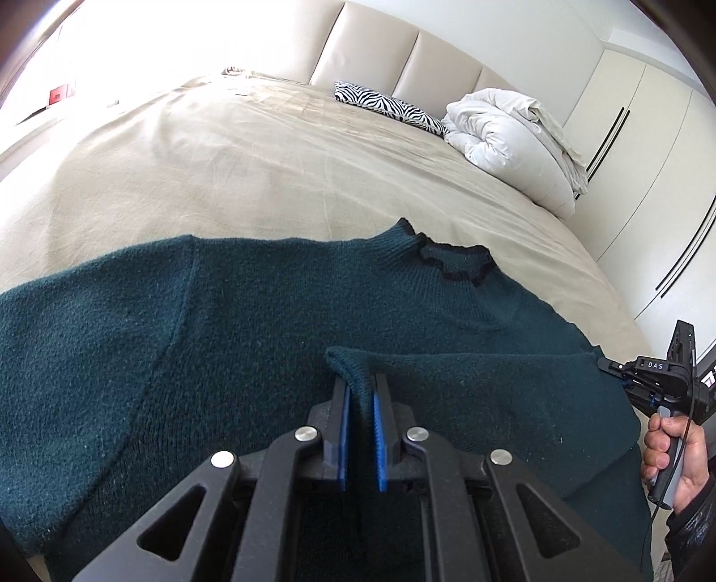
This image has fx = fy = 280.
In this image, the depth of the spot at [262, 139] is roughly 31.2 cm.
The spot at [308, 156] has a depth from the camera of 31.8 cm.
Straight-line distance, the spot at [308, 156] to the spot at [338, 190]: 10.0 cm.
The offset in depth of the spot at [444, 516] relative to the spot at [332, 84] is -103.3 cm.
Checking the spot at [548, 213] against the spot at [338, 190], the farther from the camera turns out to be the spot at [548, 213].
